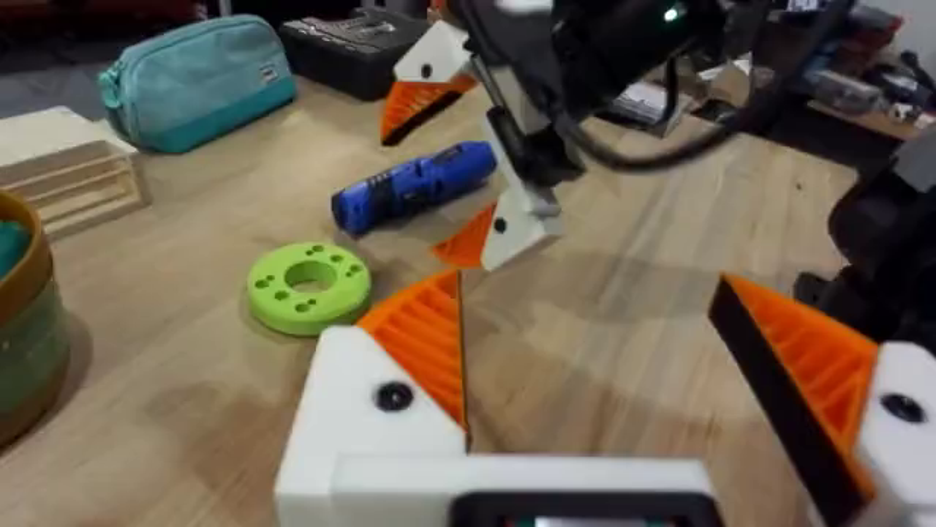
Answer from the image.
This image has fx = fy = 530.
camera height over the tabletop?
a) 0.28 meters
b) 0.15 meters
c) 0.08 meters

a) 0.28 meters

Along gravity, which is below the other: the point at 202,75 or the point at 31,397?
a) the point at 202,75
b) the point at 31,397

b) the point at 31,397

